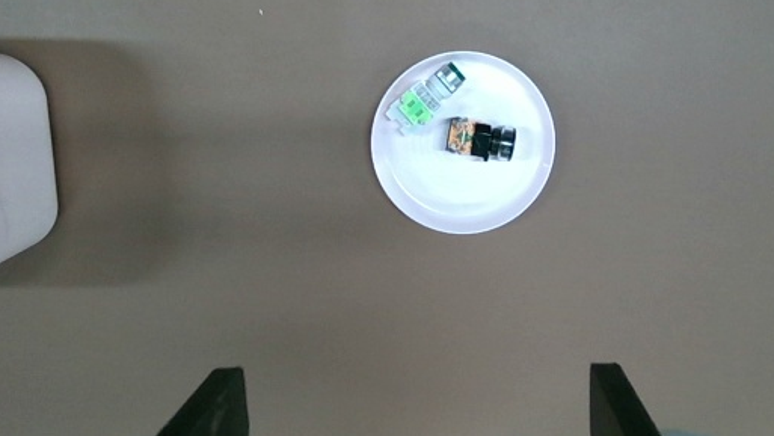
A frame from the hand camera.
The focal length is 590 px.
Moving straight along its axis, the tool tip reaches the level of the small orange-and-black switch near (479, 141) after 41.7 cm.
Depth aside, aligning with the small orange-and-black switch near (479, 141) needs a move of 3.7 cm right and 3.4 cm up.
